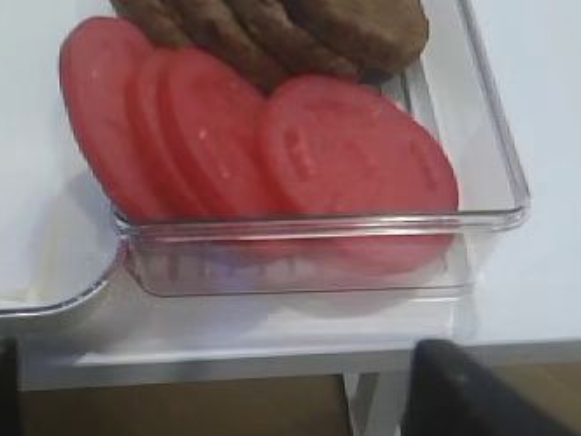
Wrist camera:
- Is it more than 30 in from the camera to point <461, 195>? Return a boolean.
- false
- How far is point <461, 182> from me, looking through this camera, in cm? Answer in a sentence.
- From the lens, point <461, 182> is about 33.6 cm away.
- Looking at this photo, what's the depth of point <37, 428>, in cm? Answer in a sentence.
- The distance from the camera to point <37, 428> is 113.6 cm.
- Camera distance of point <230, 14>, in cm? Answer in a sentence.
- Point <230, 14> is at a depth of 32.1 cm.
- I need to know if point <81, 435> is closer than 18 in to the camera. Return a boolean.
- false
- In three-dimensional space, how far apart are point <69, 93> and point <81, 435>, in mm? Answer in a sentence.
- Taking depth into account, point <69, 93> and point <81, 435> are 957 mm apart.
